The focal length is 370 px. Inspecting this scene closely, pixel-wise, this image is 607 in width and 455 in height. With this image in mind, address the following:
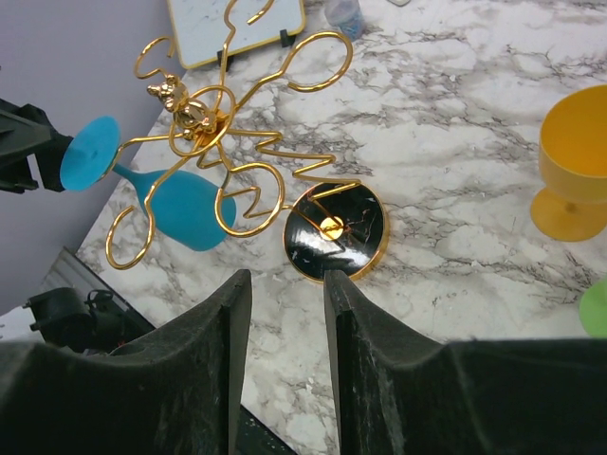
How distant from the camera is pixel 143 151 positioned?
81.9cm

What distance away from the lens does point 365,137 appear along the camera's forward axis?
1.886 ft

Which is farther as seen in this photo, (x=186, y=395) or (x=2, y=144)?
(x=2, y=144)

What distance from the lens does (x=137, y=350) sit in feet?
0.235

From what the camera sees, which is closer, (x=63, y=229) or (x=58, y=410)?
(x=58, y=410)

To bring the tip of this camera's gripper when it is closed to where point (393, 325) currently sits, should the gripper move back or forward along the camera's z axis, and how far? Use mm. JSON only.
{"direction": "back", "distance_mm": 60}

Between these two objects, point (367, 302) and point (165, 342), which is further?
point (367, 302)

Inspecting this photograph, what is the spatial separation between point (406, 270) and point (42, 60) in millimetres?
732

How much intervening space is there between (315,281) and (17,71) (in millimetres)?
640

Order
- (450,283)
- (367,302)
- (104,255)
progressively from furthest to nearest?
1. (104,255)
2. (450,283)
3. (367,302)

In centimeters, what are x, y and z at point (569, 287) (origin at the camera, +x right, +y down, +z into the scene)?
(28.4, 6.3, 39.7)

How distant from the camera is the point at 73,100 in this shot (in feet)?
2.401

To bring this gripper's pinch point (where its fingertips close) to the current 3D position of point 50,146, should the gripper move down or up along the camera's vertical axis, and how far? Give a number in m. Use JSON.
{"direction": "up", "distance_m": 0.094}

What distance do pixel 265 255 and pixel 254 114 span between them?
0.284m

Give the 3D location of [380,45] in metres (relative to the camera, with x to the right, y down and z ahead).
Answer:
(0.127, -0.311, 0.626)

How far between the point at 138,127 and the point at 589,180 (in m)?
0.852

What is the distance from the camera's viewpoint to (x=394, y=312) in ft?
1.538

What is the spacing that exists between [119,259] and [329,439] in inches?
20.62

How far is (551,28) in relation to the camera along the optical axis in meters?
0.504

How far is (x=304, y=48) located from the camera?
70.2 cm

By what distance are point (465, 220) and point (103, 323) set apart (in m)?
0.578

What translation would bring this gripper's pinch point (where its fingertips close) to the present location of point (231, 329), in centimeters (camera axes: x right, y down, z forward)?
(-1.3, 0.8, -5.1)

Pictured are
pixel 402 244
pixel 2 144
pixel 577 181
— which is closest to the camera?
pixel 577 181

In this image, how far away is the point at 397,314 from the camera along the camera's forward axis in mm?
466

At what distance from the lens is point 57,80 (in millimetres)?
698

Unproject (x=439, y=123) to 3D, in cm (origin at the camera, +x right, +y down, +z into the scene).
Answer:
(19.1, -15.0, 52.9)

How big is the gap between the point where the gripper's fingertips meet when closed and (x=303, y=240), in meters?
0.390
